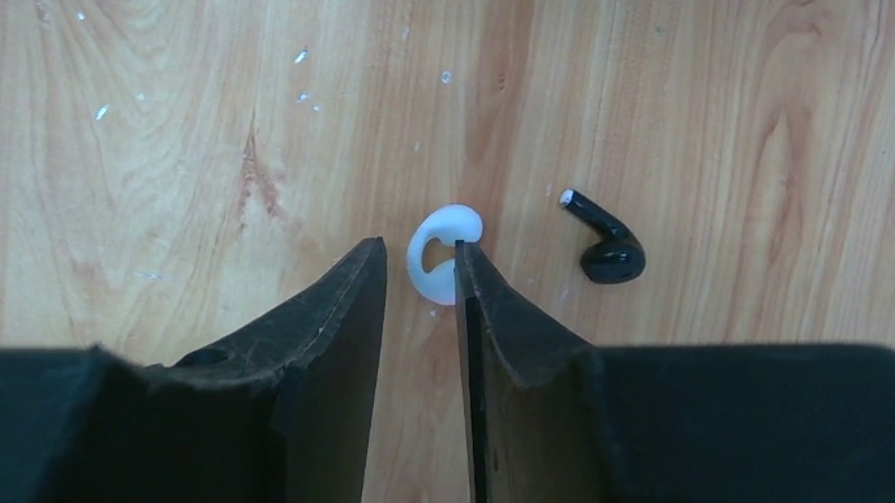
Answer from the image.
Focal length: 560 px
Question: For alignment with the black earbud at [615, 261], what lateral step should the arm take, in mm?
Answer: Right 56 mm

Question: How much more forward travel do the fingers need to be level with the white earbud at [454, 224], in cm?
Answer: 1.4 cm

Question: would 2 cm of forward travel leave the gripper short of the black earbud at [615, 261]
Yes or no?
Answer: No

